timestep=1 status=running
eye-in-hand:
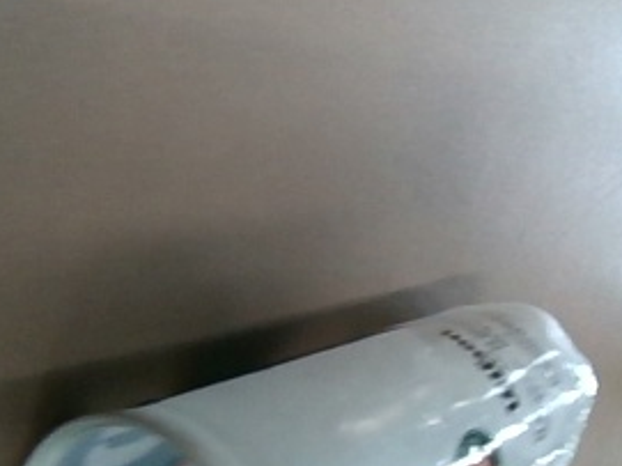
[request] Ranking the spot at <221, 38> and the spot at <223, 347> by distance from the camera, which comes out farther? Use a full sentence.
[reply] Between the spot at <221, 38> and the spot at <223, 347>, the one lying at greater depth is the spot at <223, 347>.
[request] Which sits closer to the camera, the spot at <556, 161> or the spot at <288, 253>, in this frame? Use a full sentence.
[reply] Comparing the spot at <556, 161> and the spot at <288, 253>, the smaller distance from the camera belongs to the spot at <288, 253>.
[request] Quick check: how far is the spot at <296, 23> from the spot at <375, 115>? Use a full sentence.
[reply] The straight-line distance between the spot at <296, 23> and the spot at <375, 115> is 0.053 m.
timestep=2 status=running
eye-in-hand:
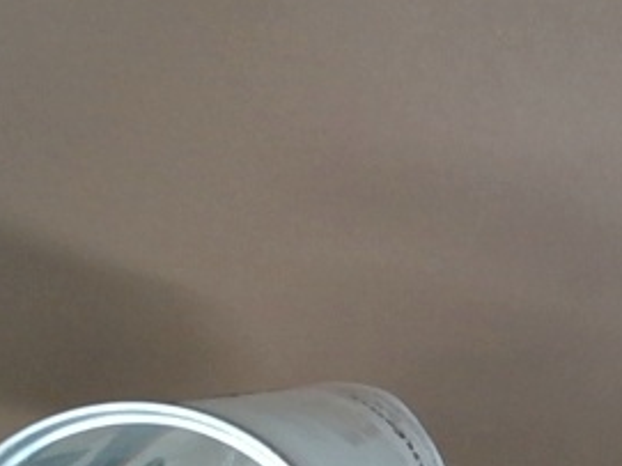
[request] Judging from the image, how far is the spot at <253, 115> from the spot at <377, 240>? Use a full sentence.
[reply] The real-world distance between the spot at <253, 115> and the spot at <377, 240> is approximately 0.088 m.
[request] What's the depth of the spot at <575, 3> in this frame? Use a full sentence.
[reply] Measured from the camera, the spot at <575, 3> is 0.444 m away.
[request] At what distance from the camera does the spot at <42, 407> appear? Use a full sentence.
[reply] Relative to the camera, the spot at <42, 407> sits at a depth of 0.447 m.
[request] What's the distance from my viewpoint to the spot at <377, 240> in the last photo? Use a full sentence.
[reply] Measured from the camera, the spot at <377, 240> in the last photo is 0.455 m away.
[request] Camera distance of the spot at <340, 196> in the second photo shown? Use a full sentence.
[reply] The photo places the spot at <340, 196> in the second photo shown at a depth of 0.447 m.
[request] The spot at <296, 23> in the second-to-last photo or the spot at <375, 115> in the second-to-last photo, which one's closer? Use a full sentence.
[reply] The nearer to the camera, of the spot at <375, 115> in the second-to-last photo and the spot at <296, 23> in the second-to-last photo, is the spot at <296, 23> in the second-to-last photo.
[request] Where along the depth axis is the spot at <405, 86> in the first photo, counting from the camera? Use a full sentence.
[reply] Measured from the camera, the spot at <405, 86> in the first photo is 0.284 m away.
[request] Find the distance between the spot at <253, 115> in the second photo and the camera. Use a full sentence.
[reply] Seen from the camera, the spot at <253, 115> in the second photo lies at a depth of 0.431 m.
